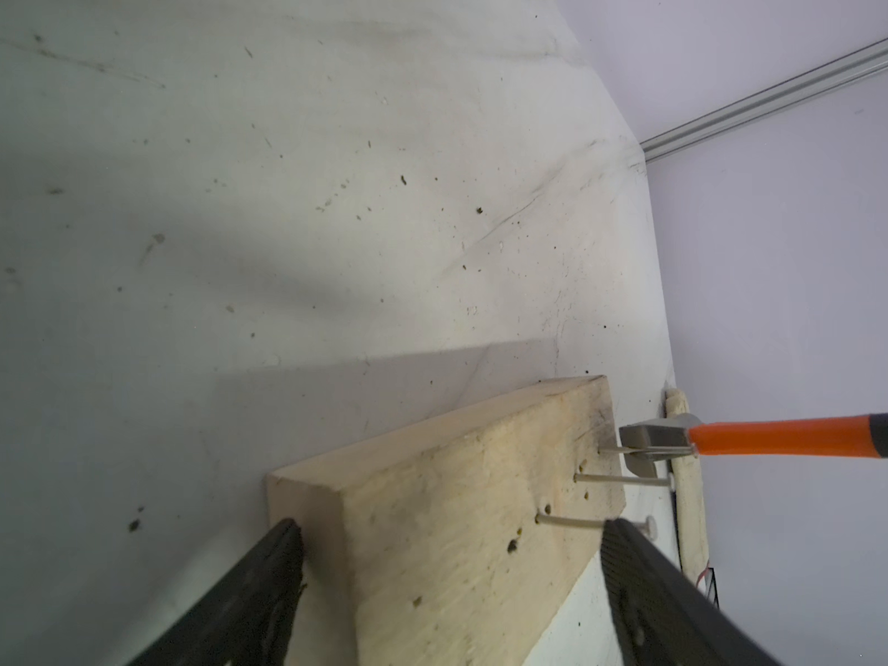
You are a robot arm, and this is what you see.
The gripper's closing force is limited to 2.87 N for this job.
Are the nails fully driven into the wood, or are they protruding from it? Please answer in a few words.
Protruding from the wood.
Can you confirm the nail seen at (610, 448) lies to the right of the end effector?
yes
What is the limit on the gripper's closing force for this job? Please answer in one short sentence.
The gripper's closing force is limited to 2.87 N.
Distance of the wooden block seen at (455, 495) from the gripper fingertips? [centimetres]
Distance is 1.9cm.
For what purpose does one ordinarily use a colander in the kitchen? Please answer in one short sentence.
A colander is ordinarily used to drain water from food such as pasta or vegetables.
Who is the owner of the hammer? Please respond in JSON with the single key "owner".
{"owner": "cannot be determined from the photo"}
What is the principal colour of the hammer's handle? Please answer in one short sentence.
The handle is principally orange.
